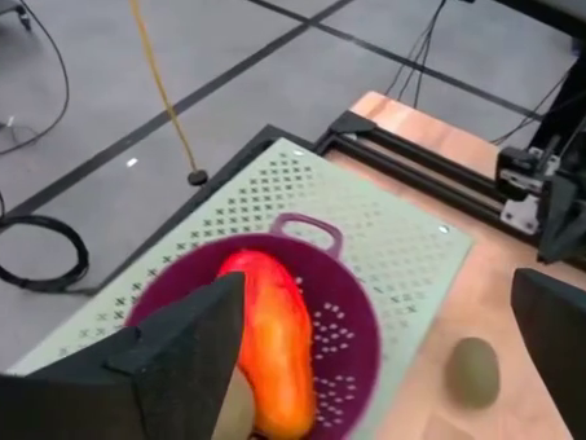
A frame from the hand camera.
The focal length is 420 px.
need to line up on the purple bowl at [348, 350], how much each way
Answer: 0.004m to the left / 0.124m down.
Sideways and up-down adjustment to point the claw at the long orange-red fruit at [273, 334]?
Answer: 0.048m to the left / 0.094m down.
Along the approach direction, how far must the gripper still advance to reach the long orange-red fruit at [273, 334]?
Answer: Roughly 0.106m.
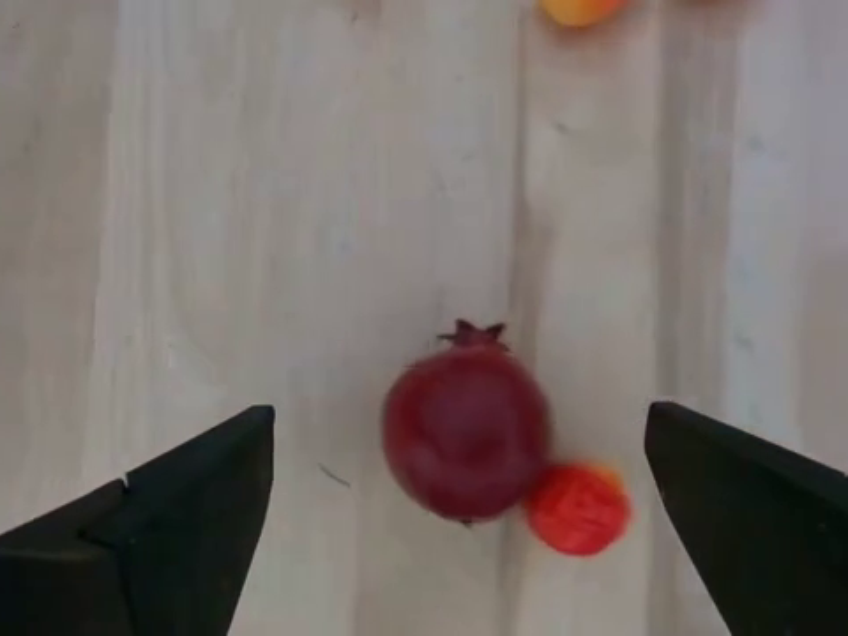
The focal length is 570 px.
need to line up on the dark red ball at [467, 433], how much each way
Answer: 0.005m to the right / 0.019m down.
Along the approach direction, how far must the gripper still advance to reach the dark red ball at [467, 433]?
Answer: Roughly 0.029m.
